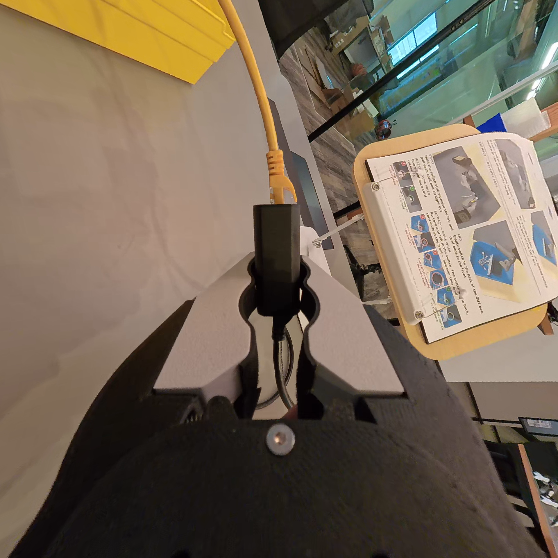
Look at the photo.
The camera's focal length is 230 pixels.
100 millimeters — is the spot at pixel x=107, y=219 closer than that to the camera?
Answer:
no
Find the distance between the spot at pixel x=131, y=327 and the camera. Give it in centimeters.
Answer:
21.6
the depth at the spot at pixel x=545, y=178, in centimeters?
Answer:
268.7
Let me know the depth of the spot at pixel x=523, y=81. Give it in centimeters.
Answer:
269.3
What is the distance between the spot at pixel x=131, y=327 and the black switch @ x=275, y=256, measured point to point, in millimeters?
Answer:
182
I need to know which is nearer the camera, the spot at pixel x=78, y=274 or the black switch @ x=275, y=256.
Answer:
black switch @ x=275, y=256
